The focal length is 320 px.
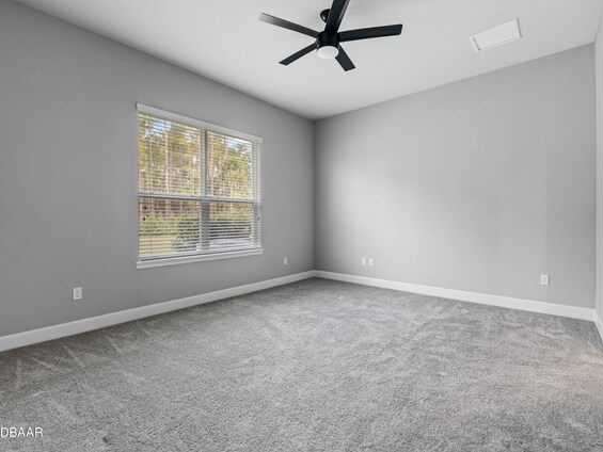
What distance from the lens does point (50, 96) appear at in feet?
9.62

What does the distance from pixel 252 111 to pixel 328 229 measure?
247 centimetres

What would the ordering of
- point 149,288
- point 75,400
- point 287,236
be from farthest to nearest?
point 287,236 > point 149,288 > point 75,400

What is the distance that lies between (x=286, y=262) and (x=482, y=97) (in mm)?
3789

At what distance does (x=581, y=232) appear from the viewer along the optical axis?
11.5 feet

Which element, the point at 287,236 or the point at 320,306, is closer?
the point at 320,306

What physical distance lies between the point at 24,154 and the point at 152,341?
2028 mm

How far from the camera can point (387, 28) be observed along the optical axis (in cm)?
261

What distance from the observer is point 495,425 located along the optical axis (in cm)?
173

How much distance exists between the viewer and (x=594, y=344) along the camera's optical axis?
111 inches

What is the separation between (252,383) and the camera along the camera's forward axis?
2.18m

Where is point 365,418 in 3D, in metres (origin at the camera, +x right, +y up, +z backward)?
(0.36, -1.09, -1.78)

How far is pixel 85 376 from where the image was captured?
2244mm

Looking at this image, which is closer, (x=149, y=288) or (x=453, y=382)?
(x=453, y=382)

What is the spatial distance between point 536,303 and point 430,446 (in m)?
3.11

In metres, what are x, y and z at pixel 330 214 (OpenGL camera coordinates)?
(0.54, 0.21, -5.91)

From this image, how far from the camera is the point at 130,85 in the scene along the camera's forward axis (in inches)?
138

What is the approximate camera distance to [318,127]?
6070mm

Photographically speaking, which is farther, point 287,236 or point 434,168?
point 287,236

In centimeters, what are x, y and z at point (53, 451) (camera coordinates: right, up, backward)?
(-119, -109, -151)

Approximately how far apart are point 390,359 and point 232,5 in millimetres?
3330

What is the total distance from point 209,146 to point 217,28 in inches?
60.3

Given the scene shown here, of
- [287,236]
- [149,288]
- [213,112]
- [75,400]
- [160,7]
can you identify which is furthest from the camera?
[287,236]
